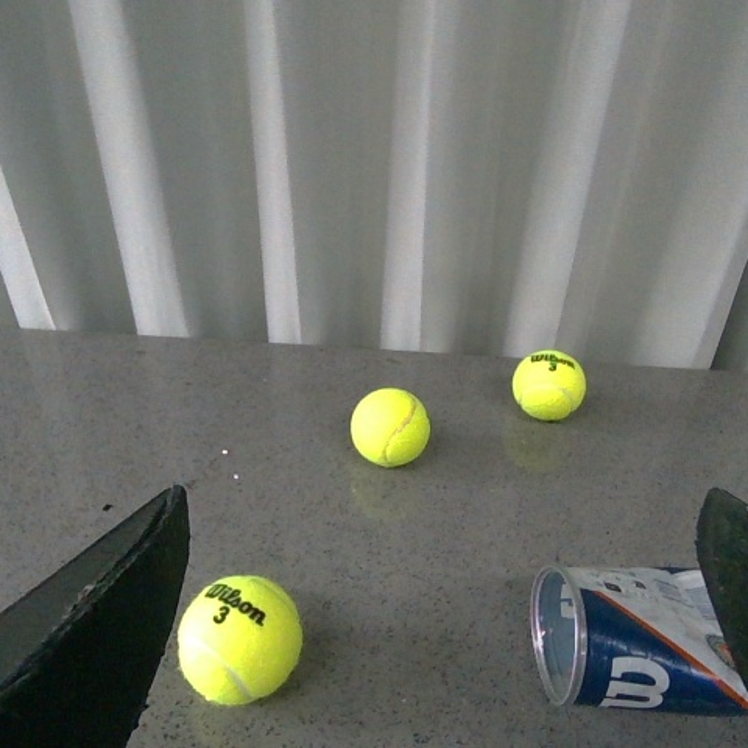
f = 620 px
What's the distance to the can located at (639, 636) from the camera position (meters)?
0.308 metres or so.
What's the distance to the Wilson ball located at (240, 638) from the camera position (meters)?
0.318 metres or so.
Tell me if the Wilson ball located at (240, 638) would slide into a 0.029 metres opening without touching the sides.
No.
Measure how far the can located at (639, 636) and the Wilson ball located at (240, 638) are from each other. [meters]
The distance is about 0.201 metres.
